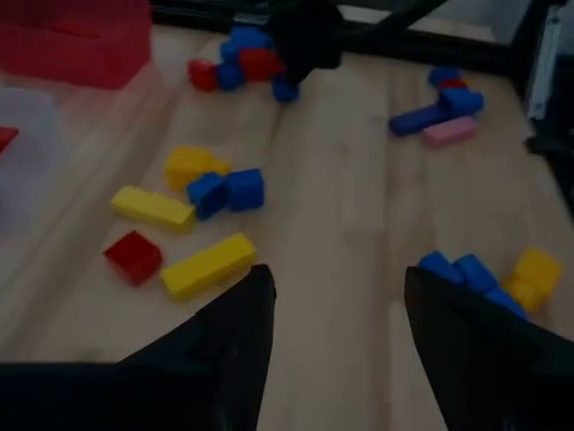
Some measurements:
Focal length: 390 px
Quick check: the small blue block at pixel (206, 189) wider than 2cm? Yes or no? Yes.
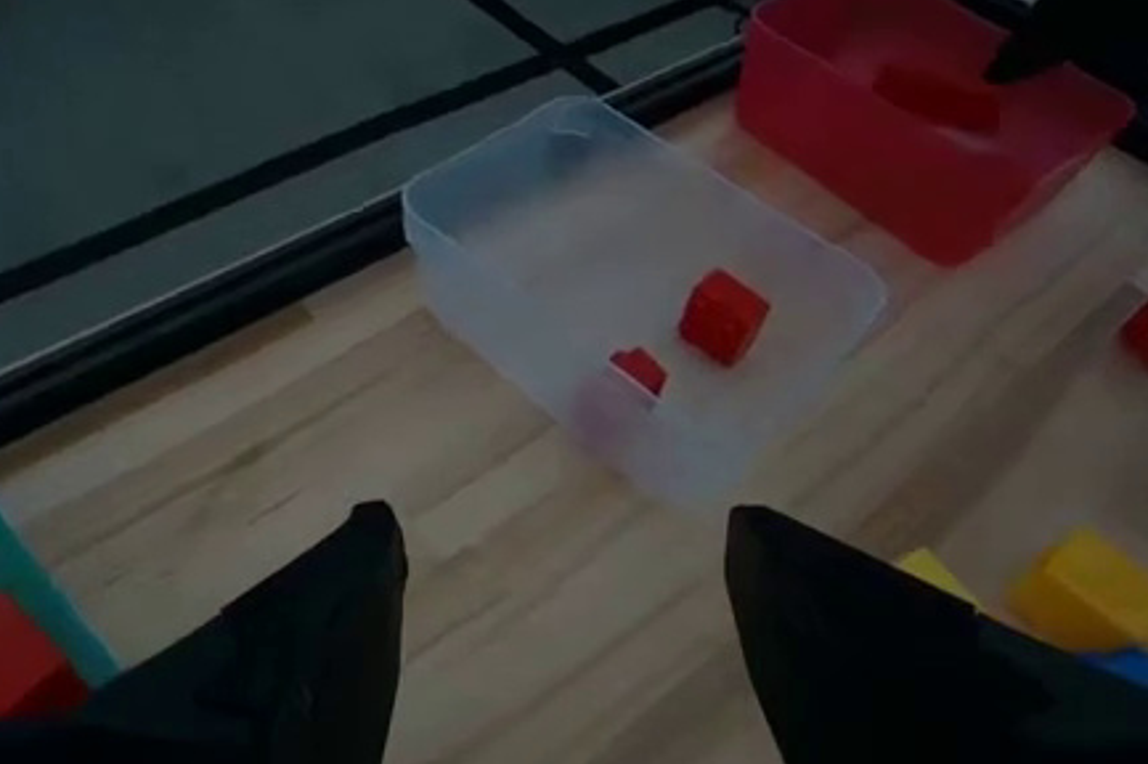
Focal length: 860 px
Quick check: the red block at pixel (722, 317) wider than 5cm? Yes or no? No.
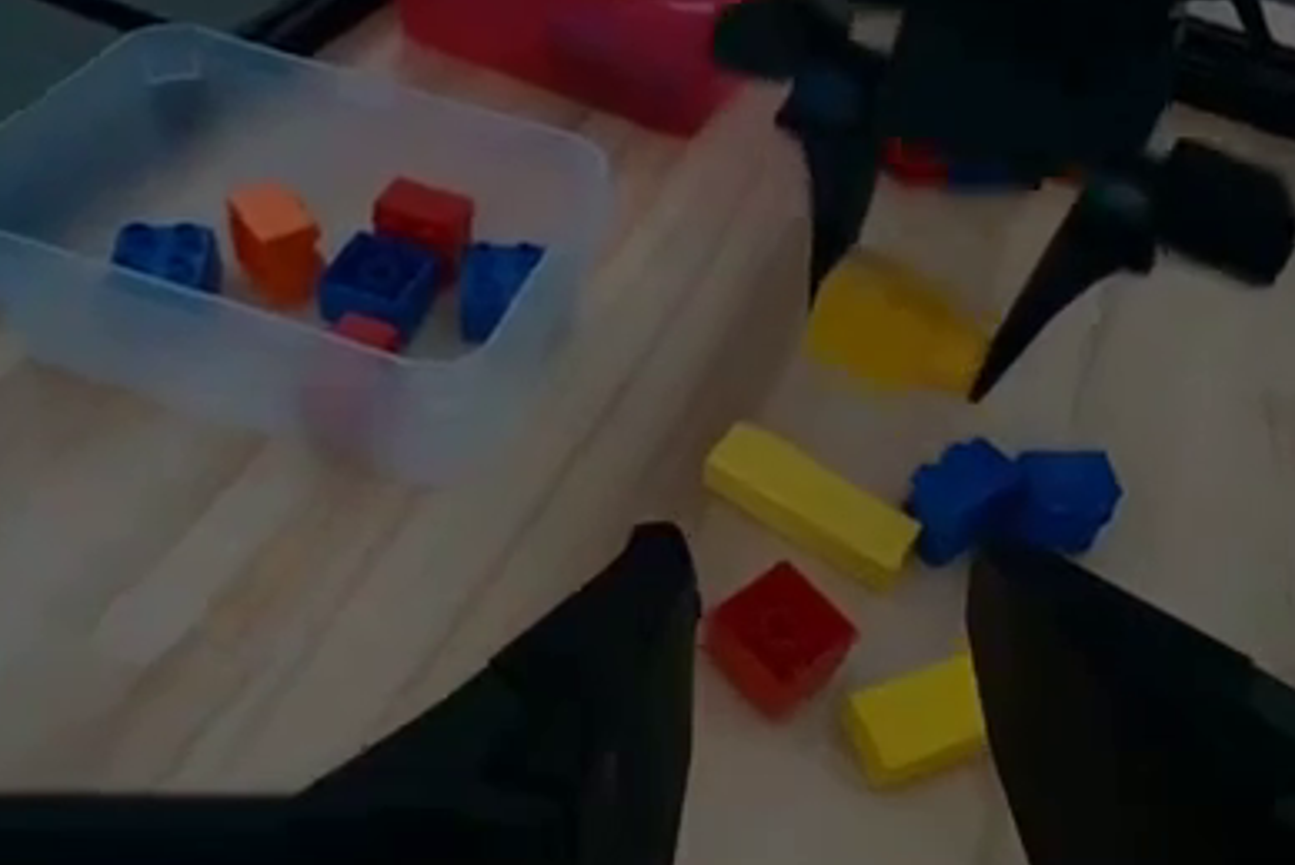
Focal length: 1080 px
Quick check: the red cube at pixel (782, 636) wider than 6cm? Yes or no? No.
